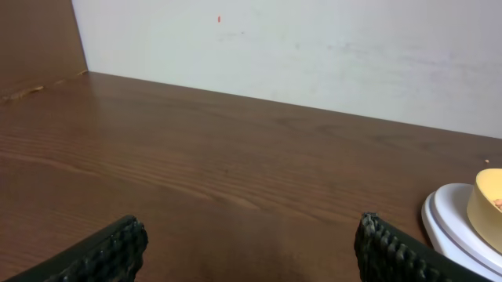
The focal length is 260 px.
[INFO] required lateral move for the white digital scale at <459, 244>: right
[INFO] the white digital scale at <459, 244> up/down from approach axis (gripper frame): 14.4 cm down
